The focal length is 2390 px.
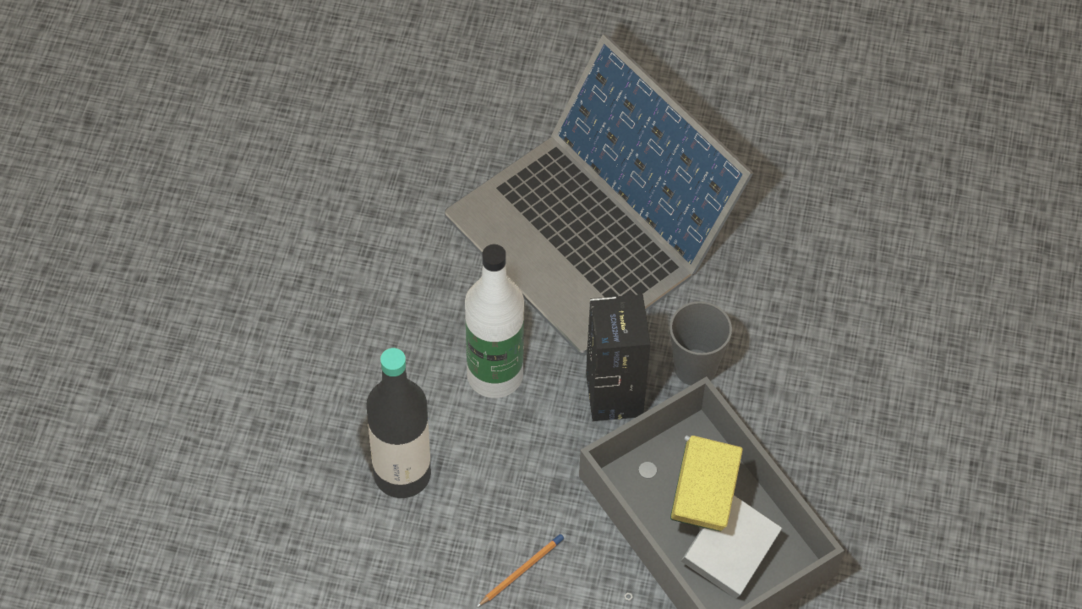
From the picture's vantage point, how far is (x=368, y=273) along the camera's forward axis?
10.845 ft

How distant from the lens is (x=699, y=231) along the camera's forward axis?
3271mm

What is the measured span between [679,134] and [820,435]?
1.479 ft

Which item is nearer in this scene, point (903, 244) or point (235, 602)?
point (235, 602)

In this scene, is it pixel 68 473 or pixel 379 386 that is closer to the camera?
pixel 379 386

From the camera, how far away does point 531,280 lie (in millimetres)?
3289

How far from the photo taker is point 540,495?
10.276 ft

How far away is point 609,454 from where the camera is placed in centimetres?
313.0

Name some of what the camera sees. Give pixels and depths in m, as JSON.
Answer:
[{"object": "coin", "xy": [647, 469], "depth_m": 3.148}, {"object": "pencil", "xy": [522, 568], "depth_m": 3.068}]

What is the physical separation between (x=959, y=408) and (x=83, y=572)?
1176mm

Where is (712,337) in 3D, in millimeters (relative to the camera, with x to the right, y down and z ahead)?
(230, 45, 3210)

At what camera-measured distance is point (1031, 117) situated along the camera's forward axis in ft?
11.34

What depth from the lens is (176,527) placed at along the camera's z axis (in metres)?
3.10

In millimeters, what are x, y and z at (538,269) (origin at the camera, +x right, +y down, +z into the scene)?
(-4, -48, 3298)

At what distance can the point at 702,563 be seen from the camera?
3.04 meters

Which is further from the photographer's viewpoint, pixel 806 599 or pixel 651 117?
pixel 651 117

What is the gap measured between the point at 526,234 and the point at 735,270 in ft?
0.97

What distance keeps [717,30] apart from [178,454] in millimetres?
1026
